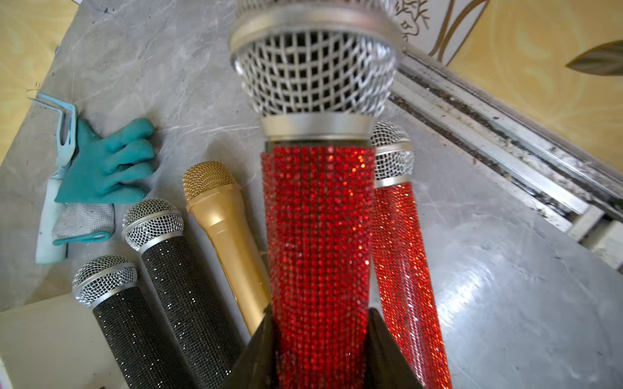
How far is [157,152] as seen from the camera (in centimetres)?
26.6

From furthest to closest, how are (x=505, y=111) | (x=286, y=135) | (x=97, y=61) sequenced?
(x=97, y=61), (x=505, y=111), (x=286, y=135)

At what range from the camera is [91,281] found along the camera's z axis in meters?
0.22

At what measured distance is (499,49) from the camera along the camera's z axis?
18.7 cm

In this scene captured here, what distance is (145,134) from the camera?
0.833ft

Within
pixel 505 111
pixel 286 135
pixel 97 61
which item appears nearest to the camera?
pixel 286 135

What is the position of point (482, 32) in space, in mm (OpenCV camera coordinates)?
(144, -131, 188)

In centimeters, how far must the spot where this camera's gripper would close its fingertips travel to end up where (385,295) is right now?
9.3

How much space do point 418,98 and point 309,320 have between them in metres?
0.22

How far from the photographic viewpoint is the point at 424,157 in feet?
0.64

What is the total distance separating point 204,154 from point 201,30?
0.14 metres

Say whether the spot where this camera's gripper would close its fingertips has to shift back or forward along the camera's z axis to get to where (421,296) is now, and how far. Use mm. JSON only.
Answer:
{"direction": "forward", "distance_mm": 64}

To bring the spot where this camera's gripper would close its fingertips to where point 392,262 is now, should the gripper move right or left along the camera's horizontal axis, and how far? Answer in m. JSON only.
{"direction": "right", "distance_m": 0.057}

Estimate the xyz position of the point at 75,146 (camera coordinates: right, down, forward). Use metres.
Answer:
(-0.321, -0.061, 0.291)

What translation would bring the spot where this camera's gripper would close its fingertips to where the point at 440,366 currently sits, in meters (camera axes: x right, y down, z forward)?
(0.089, 0.064, 0.061)

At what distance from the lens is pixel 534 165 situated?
184 millimetres

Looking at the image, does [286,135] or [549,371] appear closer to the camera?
[286,135]

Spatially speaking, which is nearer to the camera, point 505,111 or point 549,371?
point 549,371

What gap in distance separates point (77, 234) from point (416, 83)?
42.2 cm

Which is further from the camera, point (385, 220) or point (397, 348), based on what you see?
point (385, 220)

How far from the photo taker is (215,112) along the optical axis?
0.811 feet

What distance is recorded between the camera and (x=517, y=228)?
173 millimetres

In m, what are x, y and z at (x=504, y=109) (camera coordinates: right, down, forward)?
(0.168, -0.071, 0.195)

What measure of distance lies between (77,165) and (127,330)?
20.1 cm

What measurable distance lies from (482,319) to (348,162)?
7.71 inches

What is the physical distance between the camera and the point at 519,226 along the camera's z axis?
0.568 feet

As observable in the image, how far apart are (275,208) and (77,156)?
0.37 meters
